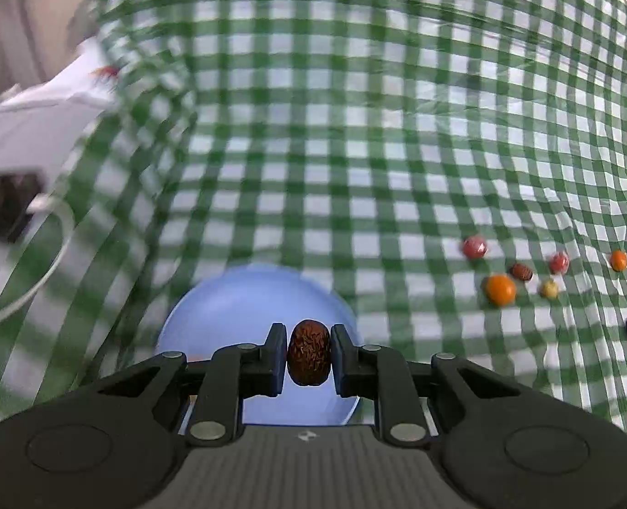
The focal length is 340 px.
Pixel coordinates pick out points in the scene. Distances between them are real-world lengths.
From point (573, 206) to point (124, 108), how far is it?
72.0 centimetres

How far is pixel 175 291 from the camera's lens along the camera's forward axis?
13.82 inches

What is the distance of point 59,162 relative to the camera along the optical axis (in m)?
0.264

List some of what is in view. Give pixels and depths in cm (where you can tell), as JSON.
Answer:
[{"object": "grey-white box", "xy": [41, 127], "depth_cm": 27.0}, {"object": "light blue plate", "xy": [247, 305], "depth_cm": 35.0}, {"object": "wrinkled dark-red date", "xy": [308, 358], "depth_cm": 12.6}, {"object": "small mandarin", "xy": [618, 260]}]

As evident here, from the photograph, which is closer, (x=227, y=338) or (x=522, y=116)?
(x=227, y=338)

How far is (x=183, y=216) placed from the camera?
41.6 cm

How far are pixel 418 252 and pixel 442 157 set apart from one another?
0.646 feet

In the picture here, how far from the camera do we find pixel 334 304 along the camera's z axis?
346mm

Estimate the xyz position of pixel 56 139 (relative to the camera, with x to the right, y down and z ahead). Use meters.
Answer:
(-0.277, -0.123, 0.274)

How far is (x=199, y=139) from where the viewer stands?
500mm

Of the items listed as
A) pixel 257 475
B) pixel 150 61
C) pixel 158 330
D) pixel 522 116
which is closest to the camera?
pixel 257 475

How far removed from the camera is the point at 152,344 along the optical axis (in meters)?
0.313

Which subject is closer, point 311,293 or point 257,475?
point 257,475

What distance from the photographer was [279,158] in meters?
0.496

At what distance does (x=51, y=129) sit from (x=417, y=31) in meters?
0.547

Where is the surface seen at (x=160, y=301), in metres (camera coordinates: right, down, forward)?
(-0.165, 0.051, 0.340)

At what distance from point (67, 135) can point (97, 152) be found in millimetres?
45

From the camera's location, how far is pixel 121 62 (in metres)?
0.335
